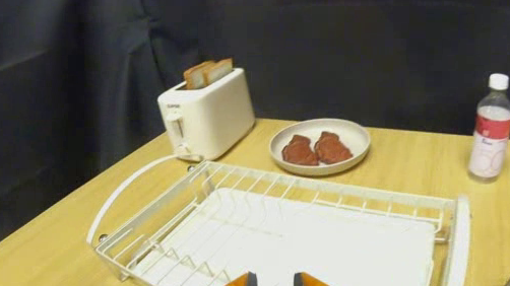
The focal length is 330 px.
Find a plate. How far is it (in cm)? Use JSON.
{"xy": [356, 139], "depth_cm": 63.2}
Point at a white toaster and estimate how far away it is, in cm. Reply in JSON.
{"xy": [206, 114], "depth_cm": 60.2}
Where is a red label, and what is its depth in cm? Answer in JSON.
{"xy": [495, 129], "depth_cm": 40.4}
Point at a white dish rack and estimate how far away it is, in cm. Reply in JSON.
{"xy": [243, 220], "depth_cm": 45.5}
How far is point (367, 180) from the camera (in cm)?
52.2
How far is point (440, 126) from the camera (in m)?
0.682
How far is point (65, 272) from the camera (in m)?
0.382
